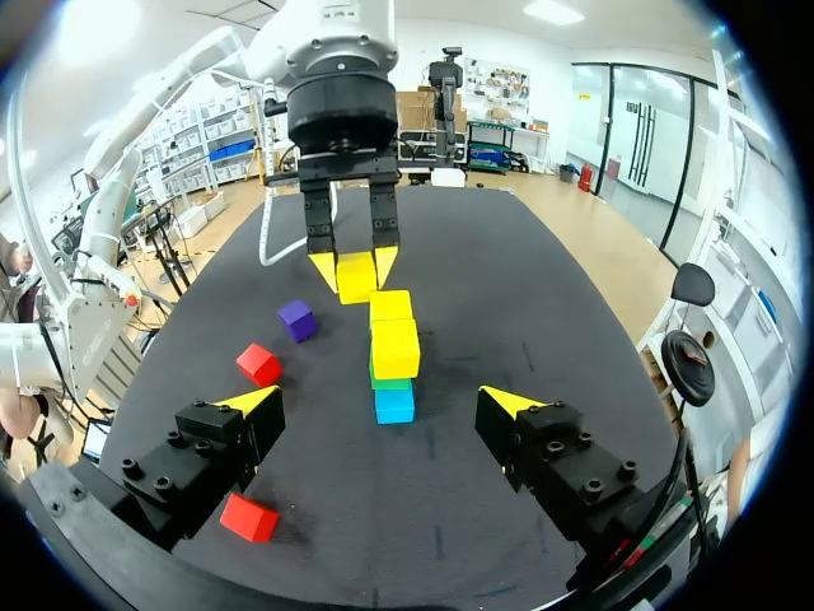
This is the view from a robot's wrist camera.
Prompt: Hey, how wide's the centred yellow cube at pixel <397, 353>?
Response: 1.2 in

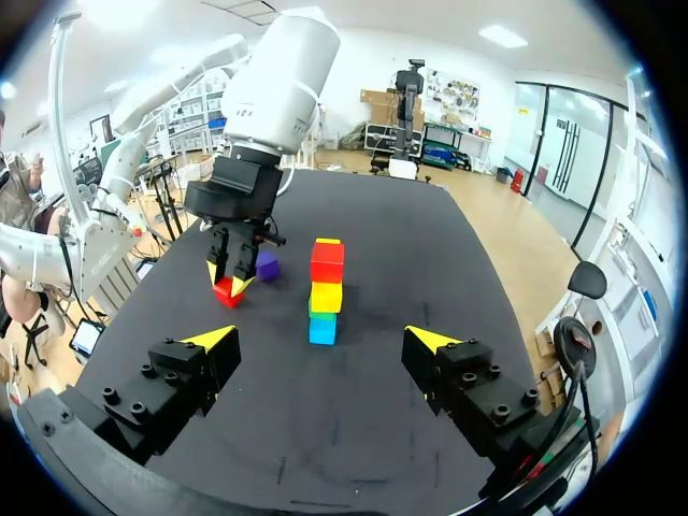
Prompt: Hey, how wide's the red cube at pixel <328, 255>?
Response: 1.2 in

